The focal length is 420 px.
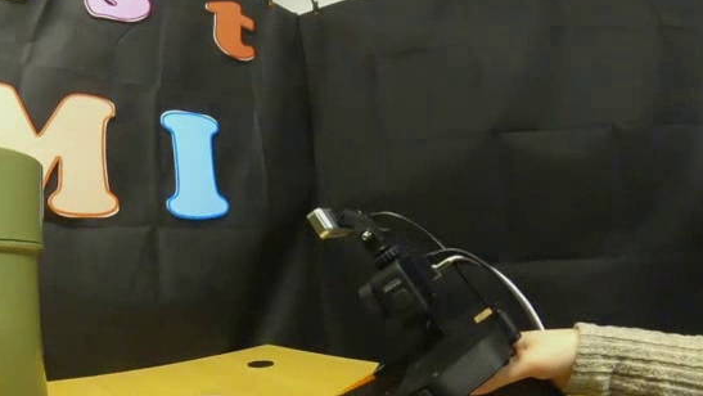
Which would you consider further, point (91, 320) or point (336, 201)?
point (336, 201)

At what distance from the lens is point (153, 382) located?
1.920 feet

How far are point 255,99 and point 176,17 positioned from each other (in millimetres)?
340

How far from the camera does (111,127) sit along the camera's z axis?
0.733 meters

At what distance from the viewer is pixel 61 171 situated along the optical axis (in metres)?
0.629

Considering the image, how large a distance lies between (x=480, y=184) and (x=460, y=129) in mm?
168

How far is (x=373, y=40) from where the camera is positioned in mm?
1175

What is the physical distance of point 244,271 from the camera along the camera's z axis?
95.2cm

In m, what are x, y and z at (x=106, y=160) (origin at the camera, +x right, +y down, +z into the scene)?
(-0.480, -0.101, 0.713)

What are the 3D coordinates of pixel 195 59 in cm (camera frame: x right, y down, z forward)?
(-37.4, -41.6, 95.1)

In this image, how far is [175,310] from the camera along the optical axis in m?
0.776

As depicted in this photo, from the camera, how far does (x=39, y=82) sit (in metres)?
0.613

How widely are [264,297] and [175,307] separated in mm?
260

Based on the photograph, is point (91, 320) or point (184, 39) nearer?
point (91, 320)

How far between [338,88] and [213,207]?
57.2 cm

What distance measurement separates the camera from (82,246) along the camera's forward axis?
636 millimetres

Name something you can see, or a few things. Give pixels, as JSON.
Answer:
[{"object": "knitted sleeve", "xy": [699, 373]}]

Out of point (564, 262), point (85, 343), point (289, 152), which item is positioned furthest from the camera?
point (289, 152)
